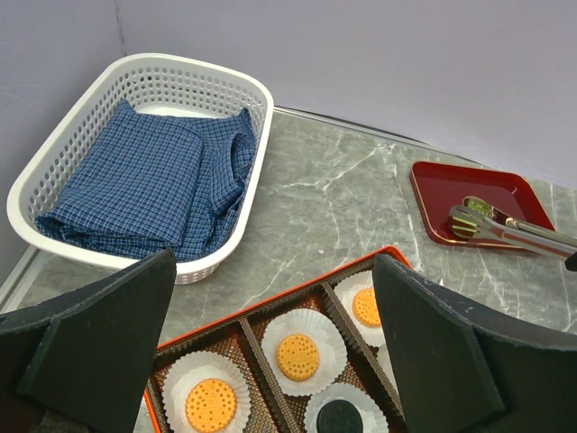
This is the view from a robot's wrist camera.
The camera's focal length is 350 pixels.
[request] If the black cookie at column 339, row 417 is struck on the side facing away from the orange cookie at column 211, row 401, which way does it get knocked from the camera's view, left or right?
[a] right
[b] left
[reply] [b]
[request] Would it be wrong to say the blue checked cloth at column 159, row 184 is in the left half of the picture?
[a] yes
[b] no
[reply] [b]
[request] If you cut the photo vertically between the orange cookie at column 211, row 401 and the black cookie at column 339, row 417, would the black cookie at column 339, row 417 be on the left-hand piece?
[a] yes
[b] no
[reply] [b]
